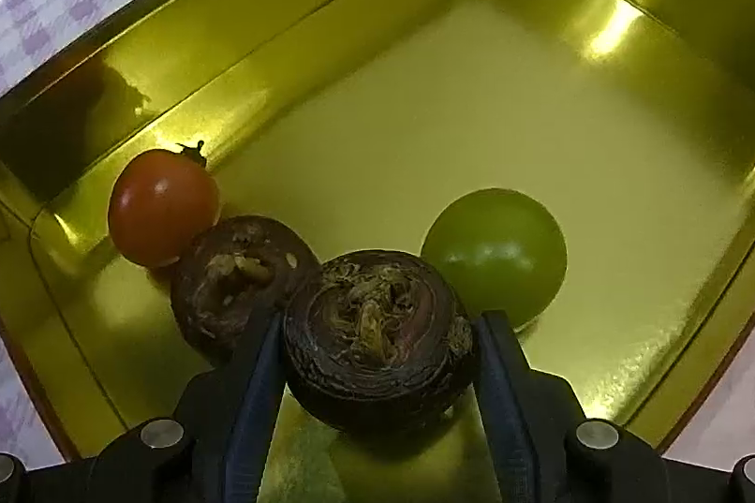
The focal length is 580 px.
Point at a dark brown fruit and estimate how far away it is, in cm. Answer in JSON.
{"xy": [376, 328], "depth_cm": 10.2}
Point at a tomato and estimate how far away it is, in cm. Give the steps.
Pixel: (495, 244)
Edges: (456, 200), (546, 306)
Size in pixels = √((546 - 456)² + (306 - 200)²) = 139 px
True size ≈ 3.3 cm
Depth = focal length · true size / size in pixels = 580 · 3.3 / 139 = 13.8 cm
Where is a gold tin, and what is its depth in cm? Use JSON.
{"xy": [480, 11], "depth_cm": 21.1}
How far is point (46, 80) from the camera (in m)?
0.148
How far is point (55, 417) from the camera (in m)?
0.098
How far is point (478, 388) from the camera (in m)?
0.111
